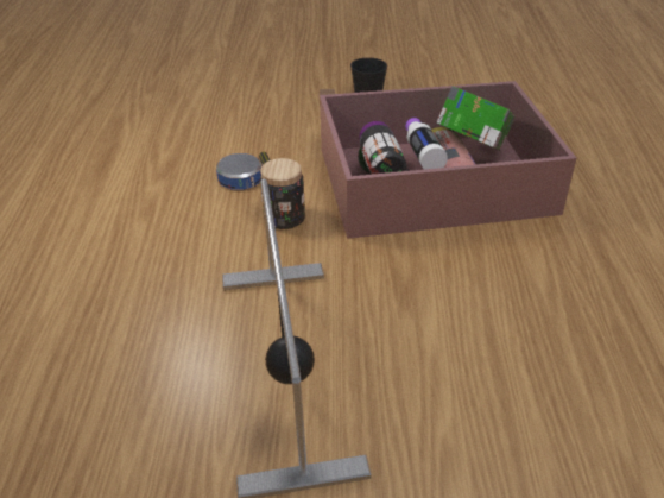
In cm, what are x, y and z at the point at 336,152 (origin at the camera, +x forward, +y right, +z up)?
(121.2, 0.9, 16.6)

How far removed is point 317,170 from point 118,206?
1.236 ft

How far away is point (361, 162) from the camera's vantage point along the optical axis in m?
1.33

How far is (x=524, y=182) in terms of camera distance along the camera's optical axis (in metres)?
1.19

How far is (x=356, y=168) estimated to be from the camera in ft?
4.51

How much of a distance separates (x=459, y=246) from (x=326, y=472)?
503mm

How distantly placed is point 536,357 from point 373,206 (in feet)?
1.22

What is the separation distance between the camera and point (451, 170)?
1149mm

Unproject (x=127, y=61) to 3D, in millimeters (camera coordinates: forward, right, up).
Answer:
(1771, -501, 461)

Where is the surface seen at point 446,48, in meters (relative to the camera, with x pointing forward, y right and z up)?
(1.830, 0.300, 0.525)

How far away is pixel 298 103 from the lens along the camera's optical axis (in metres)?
1.59

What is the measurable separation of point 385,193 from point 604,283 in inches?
15.24

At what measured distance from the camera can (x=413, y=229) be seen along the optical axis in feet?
3.98

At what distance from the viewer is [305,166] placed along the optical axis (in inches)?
54.52

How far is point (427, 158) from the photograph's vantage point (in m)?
1.20

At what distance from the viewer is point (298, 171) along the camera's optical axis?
117.6 cm
